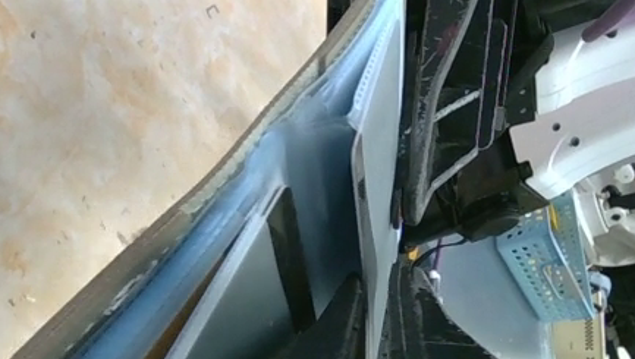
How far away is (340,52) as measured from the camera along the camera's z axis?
0.119 m

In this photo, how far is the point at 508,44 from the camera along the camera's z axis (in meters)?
0.251

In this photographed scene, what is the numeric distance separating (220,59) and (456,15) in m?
0.271

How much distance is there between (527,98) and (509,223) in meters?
0.171

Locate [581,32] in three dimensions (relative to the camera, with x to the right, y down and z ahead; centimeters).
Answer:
(14.5, -8.0, 33.5)

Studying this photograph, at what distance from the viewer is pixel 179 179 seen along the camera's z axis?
1.222 feet

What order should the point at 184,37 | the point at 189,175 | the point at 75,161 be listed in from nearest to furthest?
the point at 75,161 < the point at 189,175 < the point at 184,37

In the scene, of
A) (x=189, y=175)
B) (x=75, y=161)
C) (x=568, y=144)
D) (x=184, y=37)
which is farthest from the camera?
(x=568, y=144)

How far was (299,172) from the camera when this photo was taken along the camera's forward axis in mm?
113

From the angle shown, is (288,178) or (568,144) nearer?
(288,178)

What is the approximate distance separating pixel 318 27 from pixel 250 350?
1.783 ft

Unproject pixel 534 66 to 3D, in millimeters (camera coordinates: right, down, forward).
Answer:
(121, -63, 344)

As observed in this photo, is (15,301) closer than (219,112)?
Yes

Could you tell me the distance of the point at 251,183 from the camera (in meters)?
0.102

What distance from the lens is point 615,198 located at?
144.2 cm

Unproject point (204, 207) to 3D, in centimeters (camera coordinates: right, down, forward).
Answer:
(-1.6, 0.4, 9.4)

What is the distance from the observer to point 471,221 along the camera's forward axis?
51.7 cm

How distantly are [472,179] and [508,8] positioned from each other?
27.5 cm

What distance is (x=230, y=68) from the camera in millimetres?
457

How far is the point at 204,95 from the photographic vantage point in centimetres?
42.0

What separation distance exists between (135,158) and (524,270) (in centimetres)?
69.8

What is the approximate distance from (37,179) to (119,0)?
13.5 centimetres

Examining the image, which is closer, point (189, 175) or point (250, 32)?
point (189, 175)
